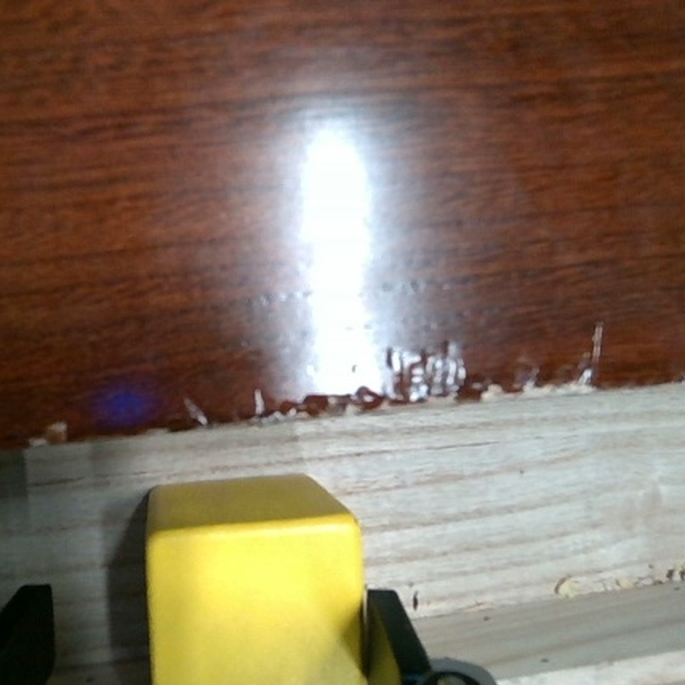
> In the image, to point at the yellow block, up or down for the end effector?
up
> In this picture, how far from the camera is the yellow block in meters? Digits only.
0.14
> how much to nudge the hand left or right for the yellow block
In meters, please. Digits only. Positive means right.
0.01
